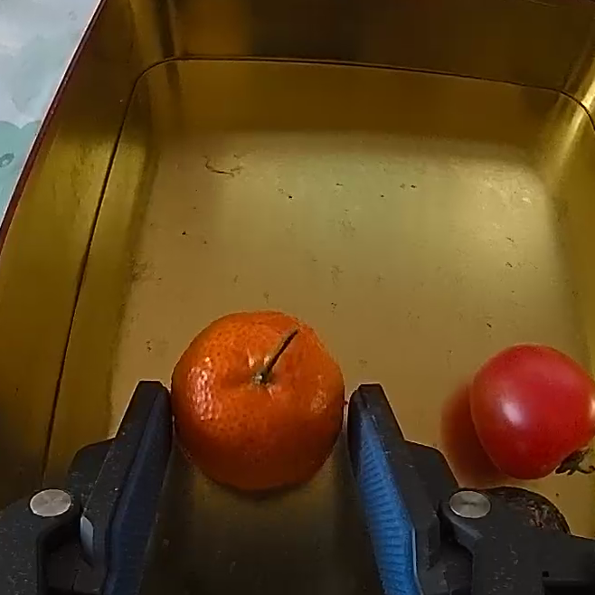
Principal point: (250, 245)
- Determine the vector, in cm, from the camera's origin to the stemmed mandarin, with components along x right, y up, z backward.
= (0.0, -2.8, -10.7)
